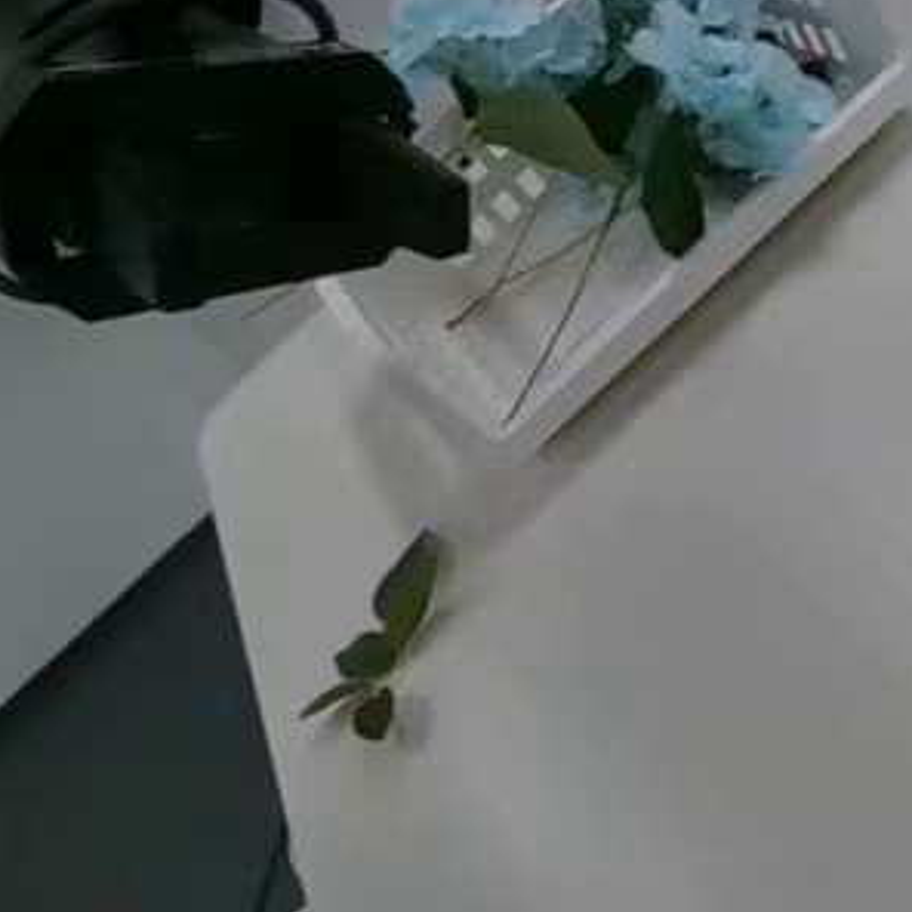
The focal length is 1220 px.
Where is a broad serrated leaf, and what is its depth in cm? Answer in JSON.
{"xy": [540, 130], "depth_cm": 75.7}
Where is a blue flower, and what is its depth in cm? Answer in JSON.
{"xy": [472, 32], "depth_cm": 73.4}
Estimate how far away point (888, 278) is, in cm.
64.2
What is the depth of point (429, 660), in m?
0.67
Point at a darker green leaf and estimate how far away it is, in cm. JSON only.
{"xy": [673, 198], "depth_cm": 66.3}
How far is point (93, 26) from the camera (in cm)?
33.0
